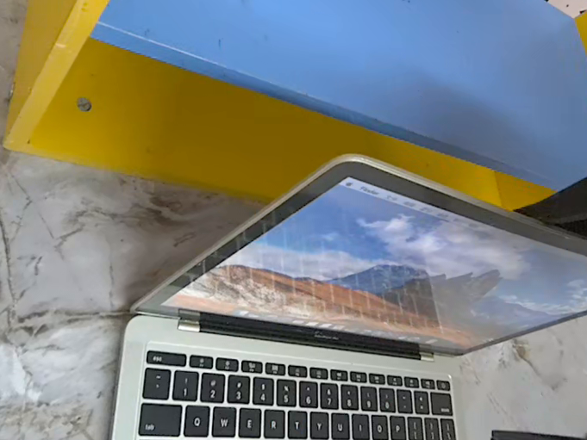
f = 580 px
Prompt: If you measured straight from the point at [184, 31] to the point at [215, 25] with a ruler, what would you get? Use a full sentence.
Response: The segment joining the point at [184, 31] and the point at [215, 25] has a length of 2.1 cm.

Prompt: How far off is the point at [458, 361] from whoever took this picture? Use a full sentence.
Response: The point at [458, 361] lies at roughly 53.1 cm from the camera.

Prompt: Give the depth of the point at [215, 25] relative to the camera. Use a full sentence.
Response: The camera's distance to the point at [215, 25] comes out to 29.6 cm.

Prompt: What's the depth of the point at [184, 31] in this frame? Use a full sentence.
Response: The camera sees the point at [184, 31] at a depth of 28.2 cm.

